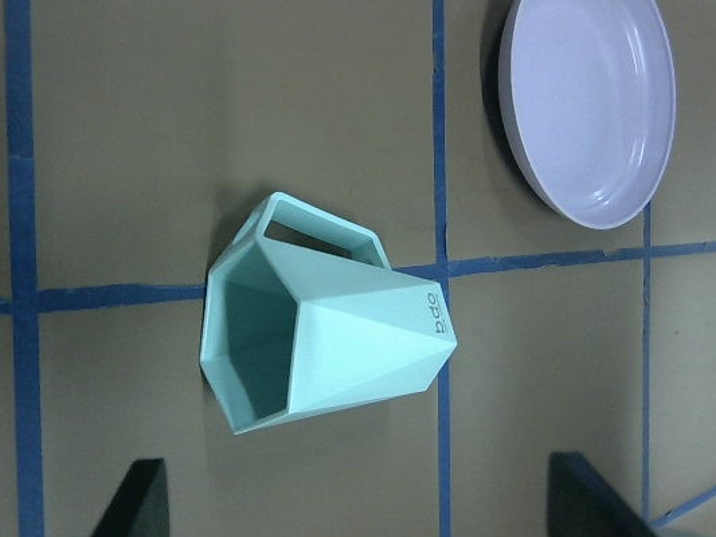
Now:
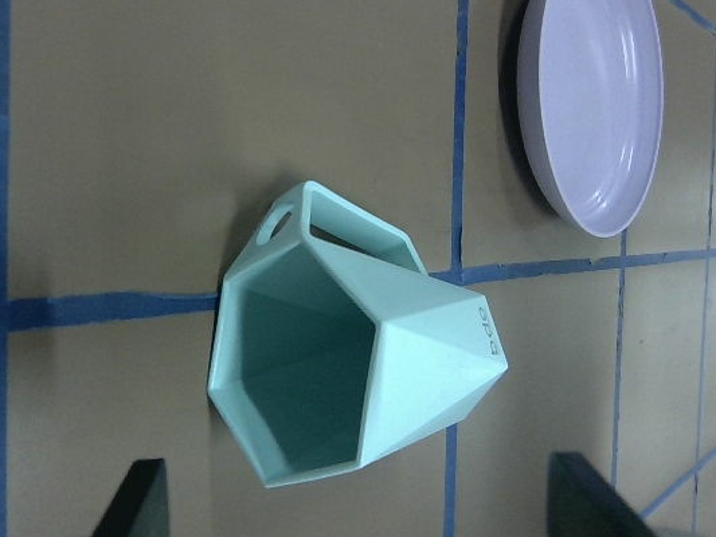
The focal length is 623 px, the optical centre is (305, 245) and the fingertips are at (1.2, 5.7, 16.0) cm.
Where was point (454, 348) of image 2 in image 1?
[390, 326]
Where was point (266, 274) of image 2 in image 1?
[238, 268]
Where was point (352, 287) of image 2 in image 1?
[286, 276]
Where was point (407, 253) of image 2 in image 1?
[374, 249]
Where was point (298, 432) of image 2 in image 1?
[270, 395]
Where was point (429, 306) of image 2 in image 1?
[362, 291]
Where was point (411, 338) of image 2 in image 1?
[338, 316]
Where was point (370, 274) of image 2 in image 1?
[311, 265]
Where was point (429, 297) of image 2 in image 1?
[368, 284]
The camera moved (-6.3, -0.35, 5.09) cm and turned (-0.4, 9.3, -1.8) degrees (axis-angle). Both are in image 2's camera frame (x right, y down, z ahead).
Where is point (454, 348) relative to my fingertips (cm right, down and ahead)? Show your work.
Same point in image 1: (390, 326)
Lens distortion: small
Corrected for the turn = (390, 326) rotated by (0.4, -9.3, 1.8) degrees = (286, 322)
Disparity in x = 286 - 454 = -168 px
Pixels from centre = 286 - 305 = -19 px
Depth = (focal length * move right - pixels from centre * move ahead) / disparity = (623 * (-6.3) - (-19) * 5.09) / (-168) = (-3924.9 - (-96.71)) / (-168) = -3828.19 / (-168) = 22.8 cm
Right of the camera = (x - centre x) * depth / focal length = (454 - 305) * 22.8 / 623 = 5.5 cm
Down from the camera = (y - centre y) * depth / focal length = (348 - 245) * 22.8 / 623 = 3.8 cm
From the fingertips = (right, down, depth) - fingertips = (5.5, 3.8, 22.8) - (1.2, 5.7, 16.0) = (4.3, -1.9, 6.8) cm
Would the fingertips close on that exact spot? no
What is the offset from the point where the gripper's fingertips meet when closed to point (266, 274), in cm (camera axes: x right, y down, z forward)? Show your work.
Same point in image 1: (238, 268)
Lens distortion: small
Corrected for the turn = (238, 268) rotated by (0.4, -9.3, 1.8) degrees = (132, 260)
Disparity in x = 132 - 266 = -134 px
Pixels from centre = 132 - 305 = -173 px
Depth = (focal length * move right - pixels from centre * move ahead) / disparity = (623 * (-6.3) - (-173) * 5.09) / (-134) = (-3924.9 - (-880.57)) / (-134) = -3044.33 / (-134) = 22.7 cm
Right of the camera = (x - centre x) * depth / focal length = (266 - 305) * 22.7 / 623 = -1.4 cm
Down from the camera = (y - centre y) * depth / focal length = (274 - 245) * 22.7 / 623 = 1.1 cm
From the fingertips = (right, down, depth) - fingertips = (-1.4, 1.1, 22.7) - (1.2, 5.7, 16.0) = (-2.6, -4.6, 6.7) cm
Would the fingertips close on that exact spot? no
